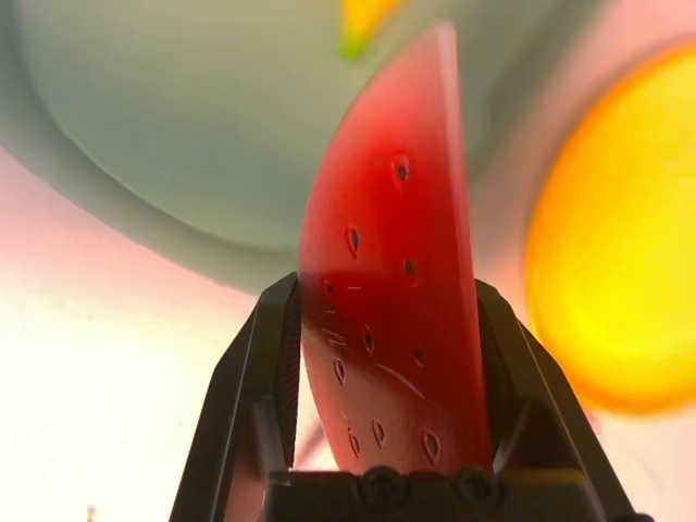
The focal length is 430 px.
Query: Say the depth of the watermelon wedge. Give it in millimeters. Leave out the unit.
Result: 89
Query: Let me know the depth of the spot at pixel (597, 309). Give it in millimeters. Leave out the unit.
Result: 227
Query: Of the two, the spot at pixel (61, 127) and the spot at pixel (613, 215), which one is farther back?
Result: spot at pixel (613, 215)
